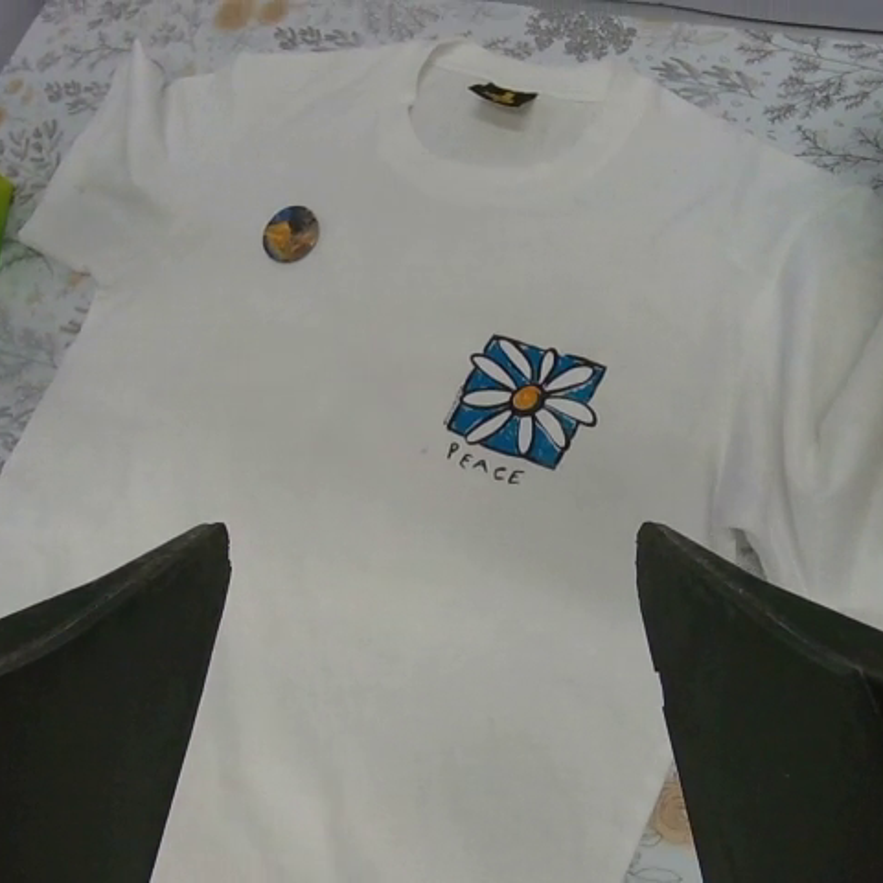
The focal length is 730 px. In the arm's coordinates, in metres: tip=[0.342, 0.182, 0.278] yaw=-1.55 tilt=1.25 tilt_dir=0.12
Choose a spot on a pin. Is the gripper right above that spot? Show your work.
Pin: pixel (291, 234)
Going straight down, the gripper lands at: (575, 654)
Gap right in the picture ≈ -0.180 m
Gap up in the picture ≈ 0.292 m
Picture right, in the arm's axes = (cos(yaw), sin(yaw)) = (cos(-1.55), sin(-1.55)) = (0.021, -1.000)
Picture up, in the arm's axes = (-sin(yaw), cos(yaw)) = (1.000, 0.021)
Move = gap right × picture right + gap up × picture up = -0.180 × (0.021, -1.000) + 0.292 × (1.000, 0.021) = (0.288, 0.186) m
Goal = tip + move = (0.342, 0.182) + (0.288, 0.186) = (0.630, 0.368) m
Distance to move = √(0.288² + 0.186²) = 0.343 m
Lined up (within 0.02 m)? 0.343 ≥ 0.02, so no
